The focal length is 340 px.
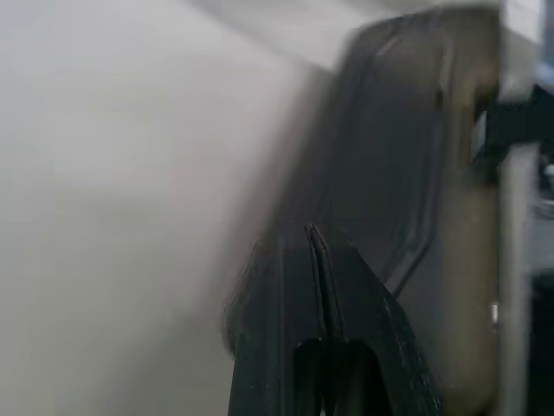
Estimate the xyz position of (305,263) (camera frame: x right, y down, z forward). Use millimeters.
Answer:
(6, 11, 71)

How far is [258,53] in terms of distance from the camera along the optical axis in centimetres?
22.0

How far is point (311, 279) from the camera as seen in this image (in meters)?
0.068

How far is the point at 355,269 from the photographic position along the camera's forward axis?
7.1 cm

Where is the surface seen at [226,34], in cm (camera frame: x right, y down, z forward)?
(-3.4, -11.4, 22.1)

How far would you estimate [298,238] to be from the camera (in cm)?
8.0

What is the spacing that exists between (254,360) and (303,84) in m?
0.187

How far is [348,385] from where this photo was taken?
6.1cm

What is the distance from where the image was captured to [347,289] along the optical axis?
0.066 m

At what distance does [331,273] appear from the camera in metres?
0.069

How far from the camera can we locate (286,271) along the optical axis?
6.9 centimetres

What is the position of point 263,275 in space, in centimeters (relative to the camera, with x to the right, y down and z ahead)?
(-0.3, 1.4, 7.1)

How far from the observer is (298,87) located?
211mm

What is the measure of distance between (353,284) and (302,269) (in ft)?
0.035

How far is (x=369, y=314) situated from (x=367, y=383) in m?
0.012
